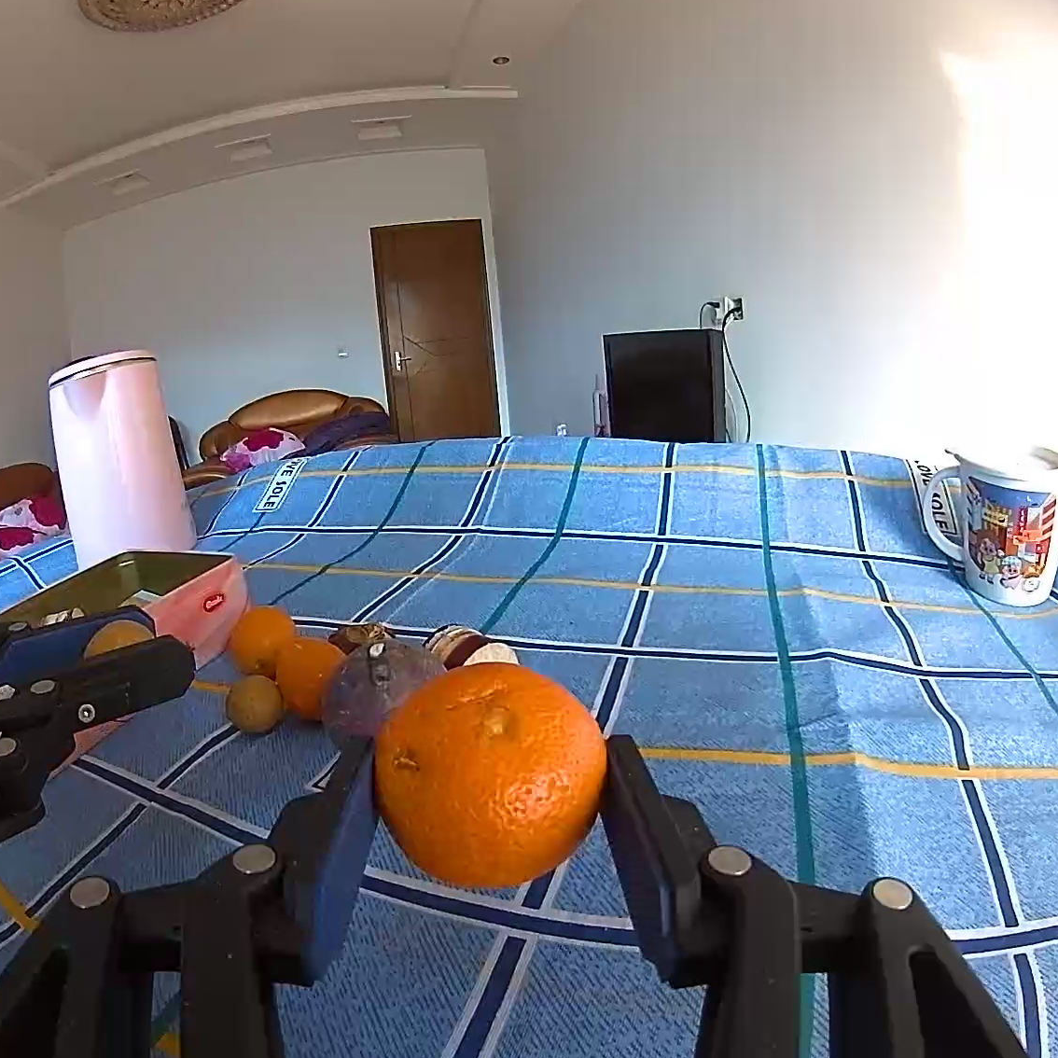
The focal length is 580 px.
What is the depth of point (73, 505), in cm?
45.5
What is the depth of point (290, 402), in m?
3.71
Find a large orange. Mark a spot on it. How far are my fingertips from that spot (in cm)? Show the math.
Where the fingertips would meet: at (491, 758), depth ≈ 12.9 cm
Large orange: at (492, 759), depth ≈ 9.7 cm
Forward = object depth - fingertip depth = 9.7 - 12.9 = -3.2 cm
Right of the fingertips ≈ 0.0 cm
Down from the fingertips ≈ -0.9 cm
Straight-line distance = sqrt(forward^2 + right^2 + down^2) = sqrt((-3.2)^2 + 0.0^2 + (-0.9)^2) = 3.3 cm
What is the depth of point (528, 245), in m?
3.21
